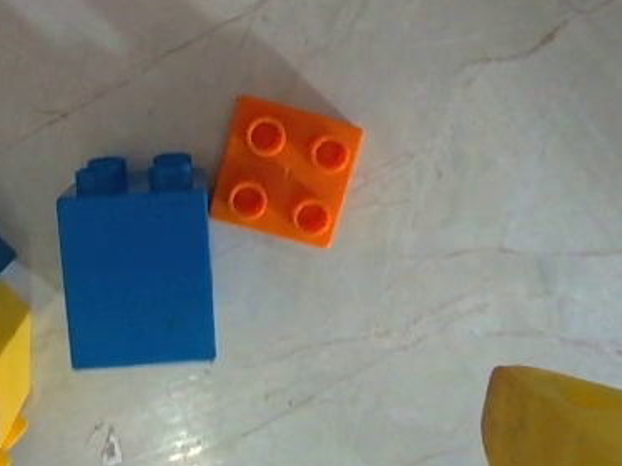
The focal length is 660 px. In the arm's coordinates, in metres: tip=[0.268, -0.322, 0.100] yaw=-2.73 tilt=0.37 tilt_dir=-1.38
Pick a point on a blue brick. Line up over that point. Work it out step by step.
Blue brick: pixel (135, 272)
Going straight down, the gripper lands at: (215, 299)
Gap right in the image: about -0.017 m
Gap up in the image: about 0.006 m
Image right, in the arm's axes = (cos(yaw), sin(yaw)) = (cos(-2.73), sin(-2.73)) = (-0.916, -0.400)
Image up, in the arm's axes = (-sin(yaw), cos(yaw)) = (0.400, -0.916)
Move = gap right * image right + gap up * image up = -0.017 * (-0.916, -0.400) + 0.006 * (0.400, -0.916) = (0.018, 0.001) m
Goal = tip + move = (0.268, -0.322) + (0.018, 0.001) = (0.286, -0.321) m
Length of the move = sqrt(0.018^2 + 0.001^2) = 0.018 m
Lined up before the move (within 0.02 m)? 0.018 < 0.02, so yes
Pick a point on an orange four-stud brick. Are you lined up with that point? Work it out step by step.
Orange four-stud brick: pixel (286, 172)
Going straight down, the gripper lands at: (215, 299)
Gap right in the image: about 0.019 m
Gap up in the image: about 0.026 m
Image right, in the arm's axes = (cos(yaw), sin(yaw)) = (cos(-2.73), sin(-2.73)) = (-0.916, -0.400)
Image up, in the arm's axes = (-sin(yaw), cos(yaw)) = (0.400, -0.916)
Move = gap right * image right + gap up * image up = 0.019 * (-0.916, -0.400) + 0.026 * (0.400, -0.916) = (-0.007, -0.031) m
Goal = tip + move = (0.268, -0.322) + (-0.007, -0.031) = (0.261, -0.353) m
Length of the move = sqrt((-0.007)^2 + (-0.031)^2) = 0.032 m
Lined up (within 0.02 m)? 0.032 >= 0.02, so no
